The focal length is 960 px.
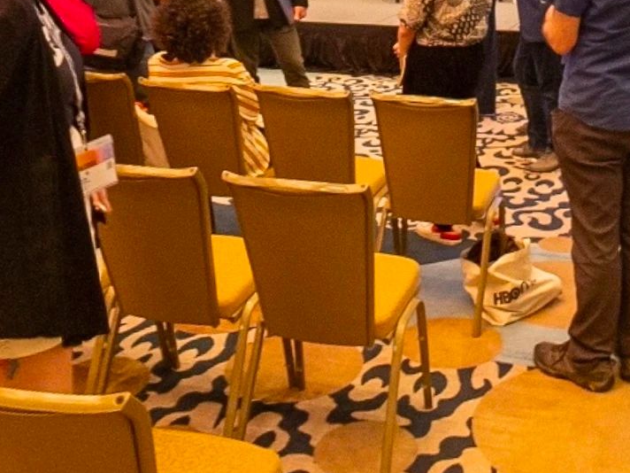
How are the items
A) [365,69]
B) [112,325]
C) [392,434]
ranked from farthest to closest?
1. [365,69]
2. [112,325]
3. [392,434]

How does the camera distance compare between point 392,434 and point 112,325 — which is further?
point 112,325

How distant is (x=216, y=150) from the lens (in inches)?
154

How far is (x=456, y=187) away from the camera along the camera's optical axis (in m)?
3.50

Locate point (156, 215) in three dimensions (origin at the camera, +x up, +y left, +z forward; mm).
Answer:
(65, 417, 2765)

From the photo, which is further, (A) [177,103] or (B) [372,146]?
(B) [372,146]

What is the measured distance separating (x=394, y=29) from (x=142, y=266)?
5633 millimetres

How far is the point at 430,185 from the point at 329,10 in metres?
5.78

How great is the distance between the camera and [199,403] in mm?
3290

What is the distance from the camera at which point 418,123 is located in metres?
3.41

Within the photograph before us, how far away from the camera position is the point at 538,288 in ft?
12.4

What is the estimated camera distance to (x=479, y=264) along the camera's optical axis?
407 cm

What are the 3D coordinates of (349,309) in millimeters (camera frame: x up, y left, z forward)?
(-196, -107, 2680)

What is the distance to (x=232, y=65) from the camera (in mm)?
4016

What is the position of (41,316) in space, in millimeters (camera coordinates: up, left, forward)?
(-149, 515, 2015)

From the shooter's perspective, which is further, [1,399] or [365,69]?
[365,69]

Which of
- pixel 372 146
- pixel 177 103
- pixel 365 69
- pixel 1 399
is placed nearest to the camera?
pixel 1 399

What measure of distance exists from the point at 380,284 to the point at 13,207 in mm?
1229

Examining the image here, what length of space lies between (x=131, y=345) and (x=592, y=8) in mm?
2068

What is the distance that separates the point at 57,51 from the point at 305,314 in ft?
3.60

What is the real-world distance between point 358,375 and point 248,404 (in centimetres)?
66

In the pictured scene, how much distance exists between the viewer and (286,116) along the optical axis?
372cm

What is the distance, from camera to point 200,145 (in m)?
3.93
